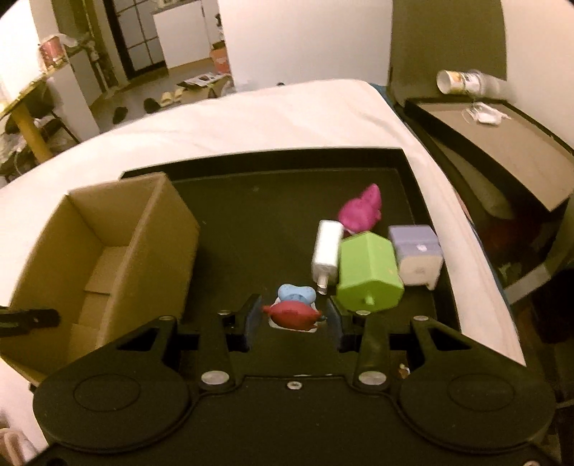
Question: The black tray near column 258, row 206 stays where it is. Does the brown cardboard box near column 110, row 261 need to be moved left or right to reach it?
Answer: Right.

Question: In the robot's view, is the magenta toy near column 359, row 214 wider than 50 millimeters?
Answer: No.

Question: If you use the green block near column 369, row 280 as a reference, is the black tray near column 258, row 206 on the left or the right in the photo?
Answer: Left.

Question: The brown cardboard box near column 110, row 261 is the destination. Which way should the magenta toy near column 359, row 214 be pushed: left or right?
Answer: Left.

Question: In this photo, which way must the green block near column 369, row 280 travel vertically to reach the black tray near column 258, row 206: up or down?
Answer: Up.

Question: To be at the green block near column 369, row 280, must the black tray near column 258, row 206 go farther from the camera or closer to it?
Answer: Closer.

